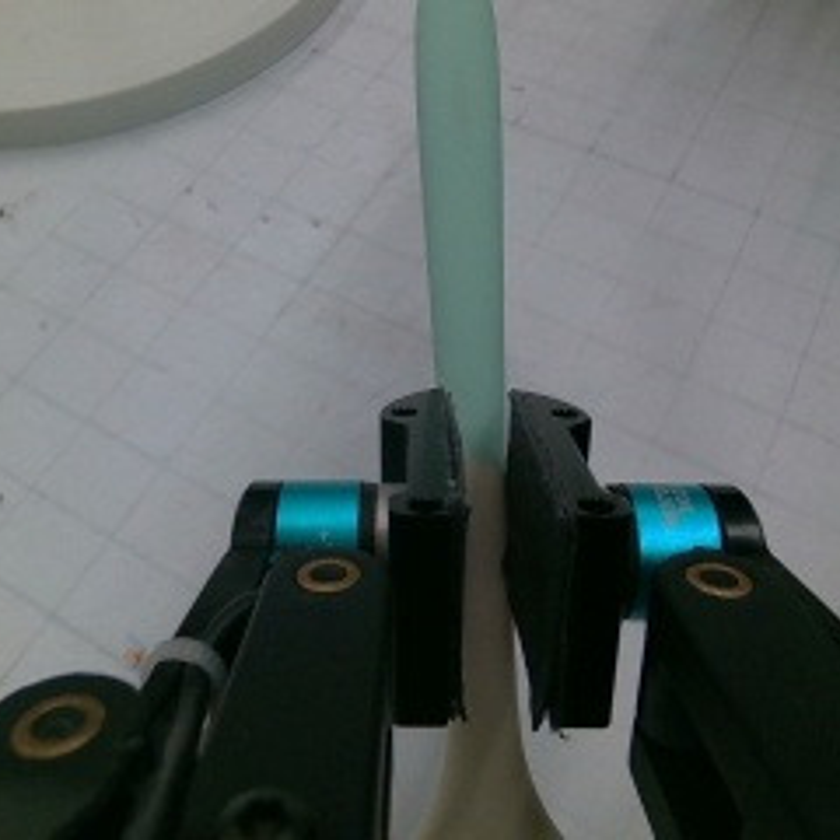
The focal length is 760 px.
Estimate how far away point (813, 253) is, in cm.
19.7
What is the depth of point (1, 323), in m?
0.193
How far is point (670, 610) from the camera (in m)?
0.067
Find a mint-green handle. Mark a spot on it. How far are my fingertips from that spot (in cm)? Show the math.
Where the fingertips would meet: pixel (475, 461), depth ≈ 11.2 cm
Mint-green handle: pixel (460, 131), depth ≈ 11.7 cm
Forward = object depth - fingertip depth = 11.7 - 11.2 = 0.5 cm
Right of the fingertips ≈ -0.2 cm
Down from the fingertips ≈ -5.1 cm
Total distance = sqrt(forward^2 + right^2 + down^2) = sqrt(0.5^2 + (-0.2)^2 + (-5.1)^2) = 5.1 cm
